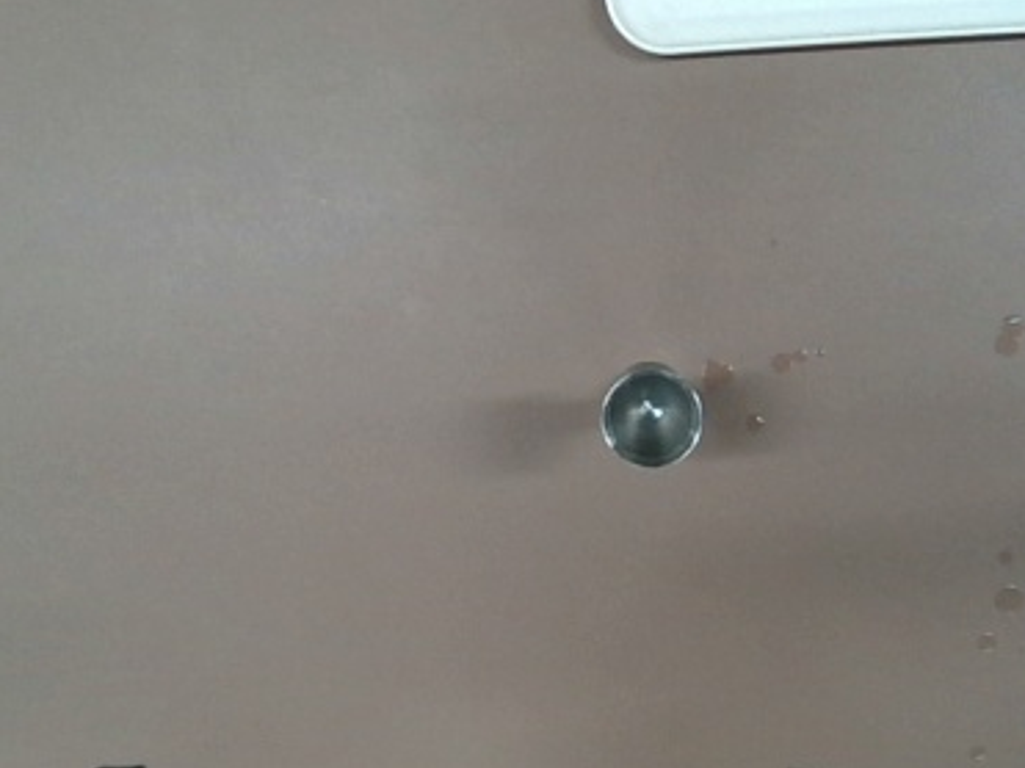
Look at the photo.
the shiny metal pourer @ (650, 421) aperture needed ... 2 in
